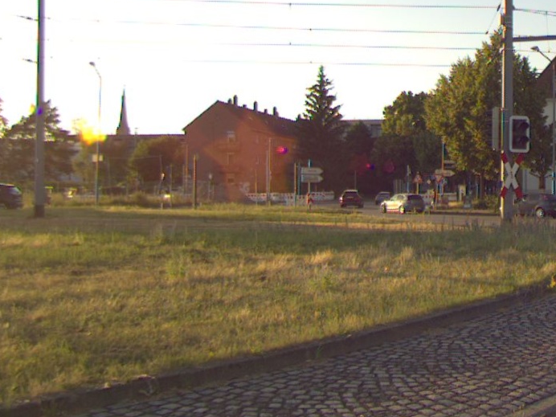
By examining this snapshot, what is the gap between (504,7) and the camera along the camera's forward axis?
68.9 ft

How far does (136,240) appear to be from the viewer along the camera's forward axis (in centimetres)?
1420

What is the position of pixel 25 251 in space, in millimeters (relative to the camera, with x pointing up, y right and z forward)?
(-581, -3488, 12587)

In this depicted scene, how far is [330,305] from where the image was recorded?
25.2 ft

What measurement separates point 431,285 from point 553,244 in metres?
5.38

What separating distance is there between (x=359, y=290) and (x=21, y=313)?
125 inches

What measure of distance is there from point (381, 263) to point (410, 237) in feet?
11.6

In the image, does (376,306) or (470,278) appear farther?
(470,278)

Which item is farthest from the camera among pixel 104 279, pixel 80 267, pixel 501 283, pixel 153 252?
pixel 153 252

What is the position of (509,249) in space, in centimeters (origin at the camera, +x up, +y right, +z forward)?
(-65, 375, 1248)

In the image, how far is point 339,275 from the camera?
1009 cm

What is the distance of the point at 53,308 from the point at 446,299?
143 inches

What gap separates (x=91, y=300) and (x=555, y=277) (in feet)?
17.9

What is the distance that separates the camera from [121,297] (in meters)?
8.48

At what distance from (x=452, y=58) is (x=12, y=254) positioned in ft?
185

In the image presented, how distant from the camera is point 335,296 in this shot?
26.4 feet

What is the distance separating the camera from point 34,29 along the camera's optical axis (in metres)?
32.9

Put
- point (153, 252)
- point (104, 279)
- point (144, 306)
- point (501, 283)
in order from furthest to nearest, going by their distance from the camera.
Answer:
point (153, 252)
point (104, 279)
point (501, 283)
point (144, 306)

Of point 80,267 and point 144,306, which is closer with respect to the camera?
point 144,306

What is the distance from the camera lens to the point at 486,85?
1971 inches

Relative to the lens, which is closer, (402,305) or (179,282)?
(402,305)

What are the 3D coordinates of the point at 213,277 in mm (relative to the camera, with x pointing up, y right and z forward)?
(-776, -703, 9815)

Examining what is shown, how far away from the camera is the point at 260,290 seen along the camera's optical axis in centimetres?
889
